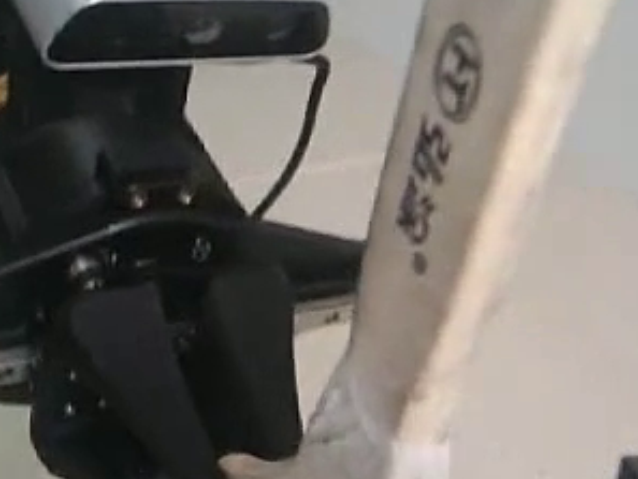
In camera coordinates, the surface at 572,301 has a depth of 650 millimetres.
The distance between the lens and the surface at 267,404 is 219 millimetres.
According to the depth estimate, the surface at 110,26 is 225 millimetres from the camera.
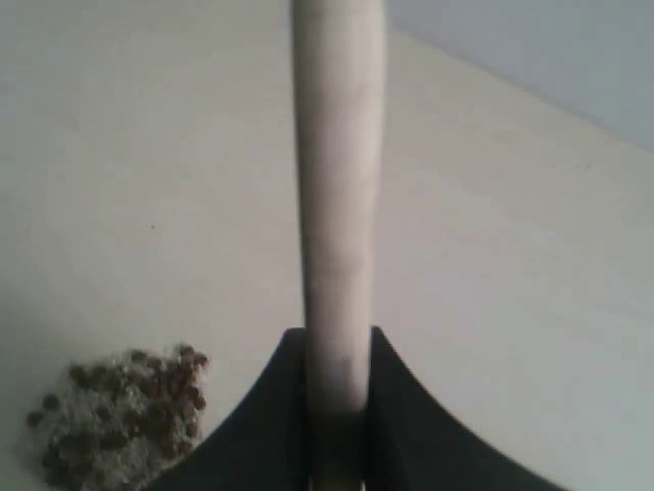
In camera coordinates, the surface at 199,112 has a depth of 418 millimetres.
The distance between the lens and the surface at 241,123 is 421 millimetres.
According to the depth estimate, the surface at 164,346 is 314 millimetres from the camera.
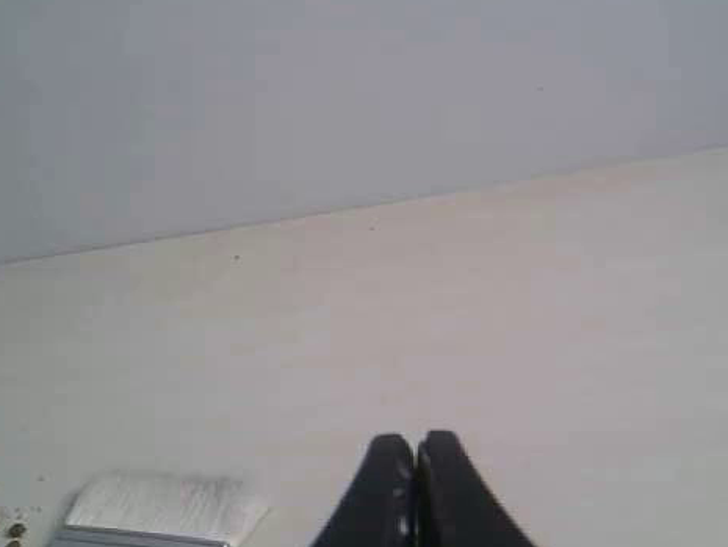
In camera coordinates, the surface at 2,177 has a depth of 701 millimetres.
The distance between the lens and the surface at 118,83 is 649 millimetres.
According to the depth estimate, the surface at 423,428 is 426 millimetres from the camera.
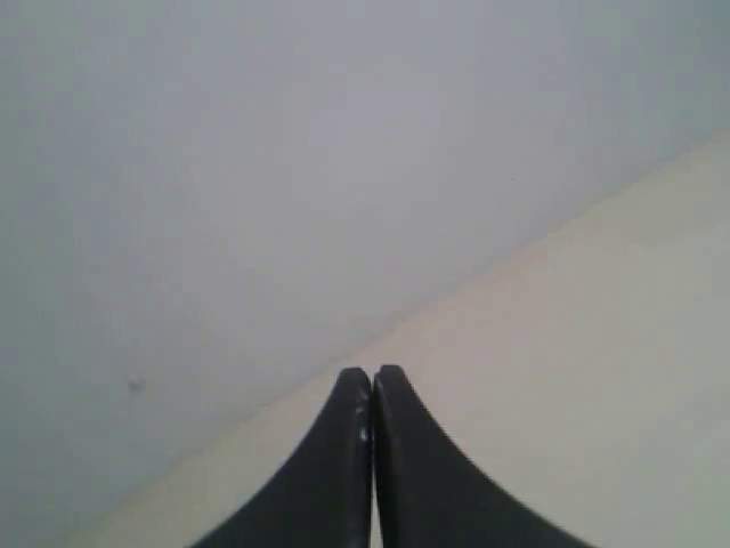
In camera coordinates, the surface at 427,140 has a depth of 635 millimetres.
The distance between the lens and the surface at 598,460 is 374 millimetres.
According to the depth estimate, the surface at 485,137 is 635 millimetres from the camera.
